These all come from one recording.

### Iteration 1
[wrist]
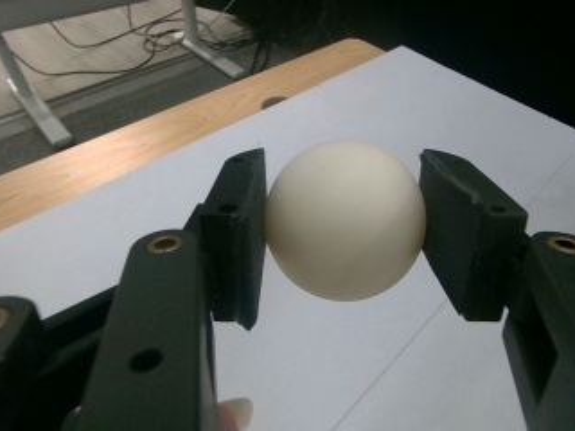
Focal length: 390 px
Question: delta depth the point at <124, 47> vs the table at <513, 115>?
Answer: 1.59 m.

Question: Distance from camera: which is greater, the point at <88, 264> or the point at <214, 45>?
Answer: The point at <214, 45>.

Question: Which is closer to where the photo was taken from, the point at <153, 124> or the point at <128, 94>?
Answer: The point at <153, 124>.

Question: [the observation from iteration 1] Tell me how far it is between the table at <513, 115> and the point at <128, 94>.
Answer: 1.69 m.

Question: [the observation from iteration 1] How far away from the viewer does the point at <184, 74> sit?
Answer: 1.93 m.


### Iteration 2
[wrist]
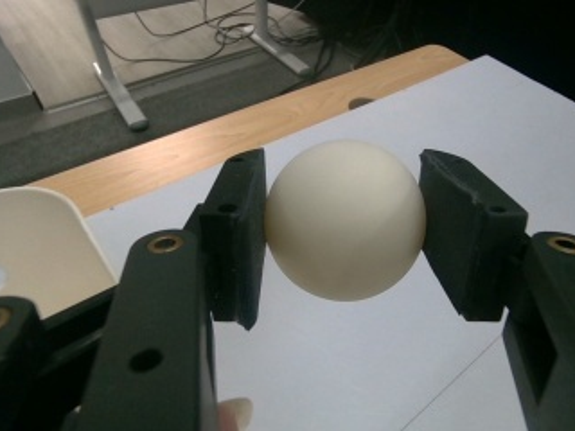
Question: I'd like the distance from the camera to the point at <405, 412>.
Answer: 0.26 m.

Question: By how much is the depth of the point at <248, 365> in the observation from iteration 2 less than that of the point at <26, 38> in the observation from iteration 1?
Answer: 1.81 m.

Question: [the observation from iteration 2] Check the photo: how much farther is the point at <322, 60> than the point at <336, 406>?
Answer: 1.77 m.

